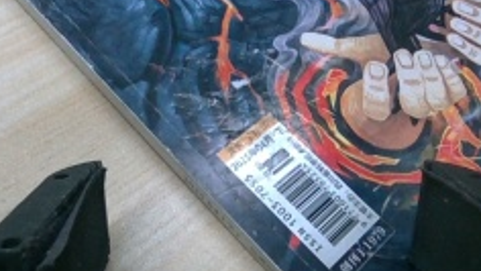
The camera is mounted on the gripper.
Estimate the actual length of the barcode label located at column 284, row 174.
Options: 5 centimeters | 9 centimeters | 3 centimeters
5 centimeters

How far from the camera would you say the book located at column 321, row 47 is?
Options: 21 centimeters | 29 centimeters | 15 centimeters | 10 centimeters
15 centimeters

